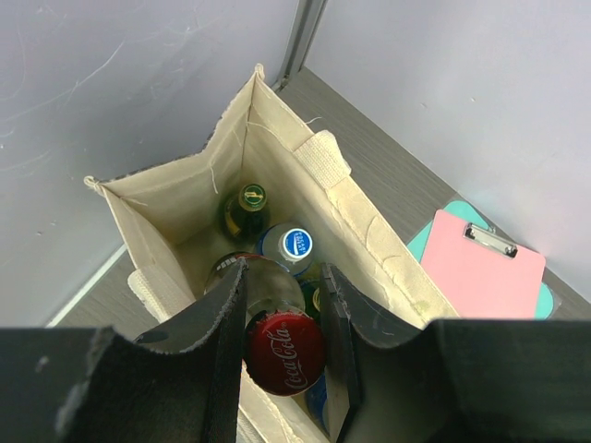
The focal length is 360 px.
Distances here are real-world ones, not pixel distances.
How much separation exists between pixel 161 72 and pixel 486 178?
49.1cm

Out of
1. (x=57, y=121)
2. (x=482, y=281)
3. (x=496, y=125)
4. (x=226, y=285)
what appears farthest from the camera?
(x=482, y=281)

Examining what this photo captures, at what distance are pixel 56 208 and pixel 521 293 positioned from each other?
0.679 meters

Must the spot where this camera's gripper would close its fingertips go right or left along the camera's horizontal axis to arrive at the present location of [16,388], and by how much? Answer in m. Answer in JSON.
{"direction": "left", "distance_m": 0.020}

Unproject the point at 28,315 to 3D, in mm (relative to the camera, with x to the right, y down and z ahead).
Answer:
(-317, 108, 423)

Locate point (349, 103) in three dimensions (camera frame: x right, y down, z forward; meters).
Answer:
(0.092, -0.208, 0.628)

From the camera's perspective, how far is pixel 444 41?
17.02 inches

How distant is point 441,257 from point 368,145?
0.739ft

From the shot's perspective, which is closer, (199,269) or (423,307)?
(423,307)

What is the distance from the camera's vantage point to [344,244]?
306mm

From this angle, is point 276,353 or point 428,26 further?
point 428,26

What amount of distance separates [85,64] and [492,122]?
46.9cm

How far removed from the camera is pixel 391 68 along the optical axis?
0.515 meters

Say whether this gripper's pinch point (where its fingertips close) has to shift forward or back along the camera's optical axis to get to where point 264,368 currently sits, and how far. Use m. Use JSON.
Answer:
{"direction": "back", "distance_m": 0.034}

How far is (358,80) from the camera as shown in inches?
22.53

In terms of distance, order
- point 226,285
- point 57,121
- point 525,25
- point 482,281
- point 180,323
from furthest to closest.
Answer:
point 482,281 → point 525,25 → point 57,121 → point 226,285 → point 180,323

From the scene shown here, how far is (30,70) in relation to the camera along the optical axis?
214mm

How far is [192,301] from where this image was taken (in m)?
0.250

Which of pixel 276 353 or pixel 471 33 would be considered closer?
pixel 276 353

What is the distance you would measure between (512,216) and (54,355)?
2.241 feet

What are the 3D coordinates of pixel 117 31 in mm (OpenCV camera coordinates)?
(-124, -134, 250)

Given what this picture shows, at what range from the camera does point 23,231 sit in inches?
12.33

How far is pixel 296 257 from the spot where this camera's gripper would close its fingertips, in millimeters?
197

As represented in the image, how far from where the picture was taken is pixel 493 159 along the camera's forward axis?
52.9cm

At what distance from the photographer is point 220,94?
1.509 ft

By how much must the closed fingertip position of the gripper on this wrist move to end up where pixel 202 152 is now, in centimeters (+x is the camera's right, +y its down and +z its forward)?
(-6.2, -6.8, 10.3)

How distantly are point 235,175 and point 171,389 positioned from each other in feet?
1.265
